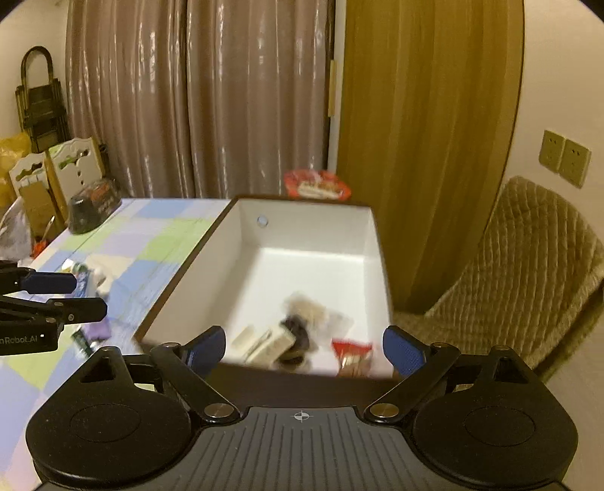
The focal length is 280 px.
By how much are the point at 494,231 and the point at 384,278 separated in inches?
19.83

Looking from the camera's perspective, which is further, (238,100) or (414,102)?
(238,100)

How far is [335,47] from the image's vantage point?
3.226ft

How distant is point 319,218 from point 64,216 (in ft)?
4.044

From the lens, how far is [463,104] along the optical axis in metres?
0.544

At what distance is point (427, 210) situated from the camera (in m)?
0.731

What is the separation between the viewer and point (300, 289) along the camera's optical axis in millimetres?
457

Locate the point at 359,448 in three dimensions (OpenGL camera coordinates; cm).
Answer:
(1.1, -3.6, -4.6)

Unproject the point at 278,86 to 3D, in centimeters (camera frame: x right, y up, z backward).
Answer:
(-11.2, 89.5, -124.7)

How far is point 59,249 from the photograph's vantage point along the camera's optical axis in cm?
52.9

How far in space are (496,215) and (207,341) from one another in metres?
0.740

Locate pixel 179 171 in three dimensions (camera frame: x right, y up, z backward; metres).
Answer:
(-0.730, 0.542, -1.535)

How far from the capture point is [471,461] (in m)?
0.036

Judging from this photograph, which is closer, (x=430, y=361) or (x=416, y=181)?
(x=430, y=361)

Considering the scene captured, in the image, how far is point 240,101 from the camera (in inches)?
52.61

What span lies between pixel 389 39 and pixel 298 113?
913mm

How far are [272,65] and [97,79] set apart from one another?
3.910 ft

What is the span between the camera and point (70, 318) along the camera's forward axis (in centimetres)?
21.8

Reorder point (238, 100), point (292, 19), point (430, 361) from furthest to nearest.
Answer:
point (238, 100) > point (292, 19) > point (430, 361)

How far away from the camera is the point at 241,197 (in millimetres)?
486

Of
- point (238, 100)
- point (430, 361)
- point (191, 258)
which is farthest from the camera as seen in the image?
point (238, 100)

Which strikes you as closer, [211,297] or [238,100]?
[211,297]

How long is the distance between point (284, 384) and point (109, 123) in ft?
6.368
